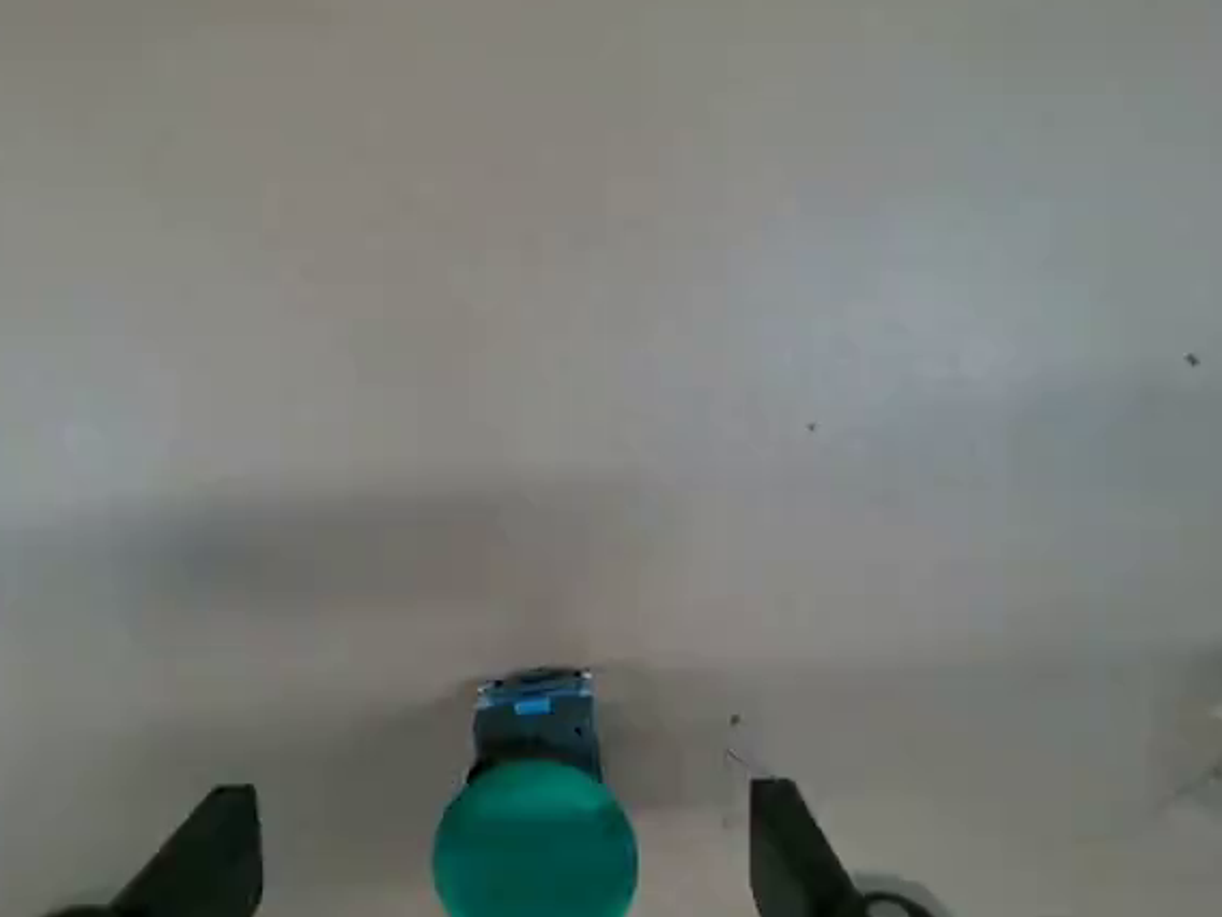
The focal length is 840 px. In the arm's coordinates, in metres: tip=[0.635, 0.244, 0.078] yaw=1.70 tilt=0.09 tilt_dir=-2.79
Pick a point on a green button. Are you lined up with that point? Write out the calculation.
Green button: pixel (534, 862)
Spot straight below the gripper: (512, 786)
Error right in the picture ≈ 0.004 m
Error up in the picture ≈ -0.013 m
Picture right, in the arm's axes = (cos(yaw), sin(yaw)) = (cos(1.70), sin(1.70)) = (-0.129, 0.992)
Picture up, in the arm's axes = (-sin(yaw), cos(yaw)) = (-0.992, -0.129)
Move = error right · picture right + error up · picture up = 0.004 · (-0.129, 0.992) + (-0.013) · (-0.992, -0.129) = (0.012, 0.006) m
New position = tip + move = (0.635, 0.244) + (0.012, 0.006) = (0.647, 0.250) m
Distance to move = √(0.012² + 0.006²) = 0.013 m
Lined up (within 0.02 m)? 0.013 < 0.02, so yes
